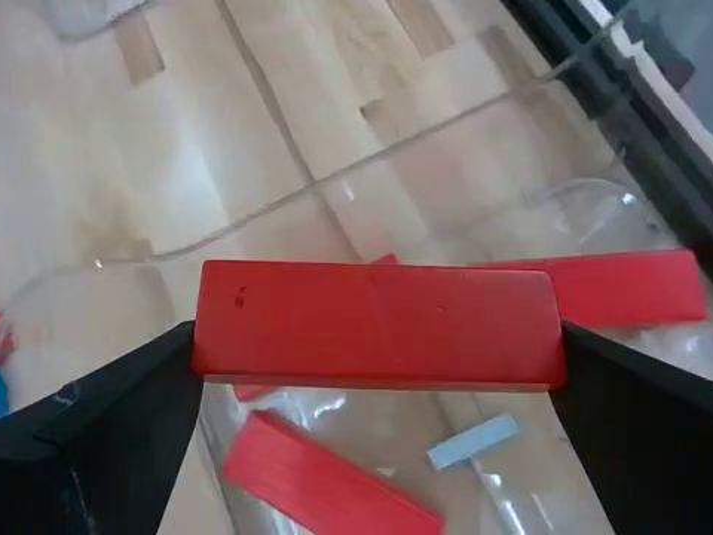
Give me the direct distance from point <679, 440> to point <247, 468>. [cm] Answer in JSON.
Answer:
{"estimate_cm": 16.8}
State how much farther from the camera point <54, 158> is than point <247, 468>. [cm] Answer in JSON.
Answer:
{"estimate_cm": 7.7}
Range to point <487, 33>? [cm] Answer in JSON.
Answer:
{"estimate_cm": 26.1}
depth of point <0, 314>
[cm] Answer in JSON.
Answer:
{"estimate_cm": 25.3}
Which is at less depth: point <679, 440> or point <379, 97>? Answer in JSON.
Answer:
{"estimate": "point <679, 440>"}
need distance point <487, 33> to point <54, 158>
[cm] Answer in JSON.
Answer:
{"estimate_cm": 25.8}
How far off is point <6, 375> from whoever took this picture? [cm] Answer in JSON.
Answer:
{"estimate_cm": 24.4}
how far point <0, 314> from point <379, 97>
[cm] Answer in JSON.
Answer:
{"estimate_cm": 23.6}
